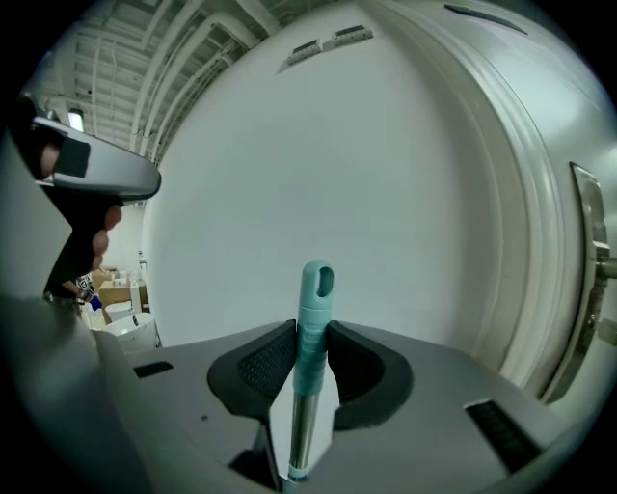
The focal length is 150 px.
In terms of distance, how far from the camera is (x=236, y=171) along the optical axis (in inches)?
9.31

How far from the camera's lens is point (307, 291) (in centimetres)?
9.6

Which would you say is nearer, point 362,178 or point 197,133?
point 362,178

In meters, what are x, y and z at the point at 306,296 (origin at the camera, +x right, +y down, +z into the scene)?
(-0.003, 0.033, 0.096)

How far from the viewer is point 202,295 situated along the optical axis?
29.0cm

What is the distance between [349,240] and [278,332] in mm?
100

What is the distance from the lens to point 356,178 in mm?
136

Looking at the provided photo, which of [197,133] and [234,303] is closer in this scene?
[234,303]

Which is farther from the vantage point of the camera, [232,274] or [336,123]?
[232,274]

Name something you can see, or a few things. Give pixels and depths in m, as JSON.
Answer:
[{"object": "mop", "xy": [310, 319], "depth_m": 0.094}]

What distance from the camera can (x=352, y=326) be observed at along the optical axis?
0.288 ft

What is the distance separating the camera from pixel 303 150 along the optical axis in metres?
0.167

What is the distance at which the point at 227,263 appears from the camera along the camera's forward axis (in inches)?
9.32

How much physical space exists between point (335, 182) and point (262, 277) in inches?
5.95

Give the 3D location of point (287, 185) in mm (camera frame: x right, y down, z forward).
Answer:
(-29, -78, 176)

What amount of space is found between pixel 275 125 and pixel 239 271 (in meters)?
0.246

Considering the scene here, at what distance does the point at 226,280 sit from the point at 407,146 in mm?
320

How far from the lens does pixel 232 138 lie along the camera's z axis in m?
0.260
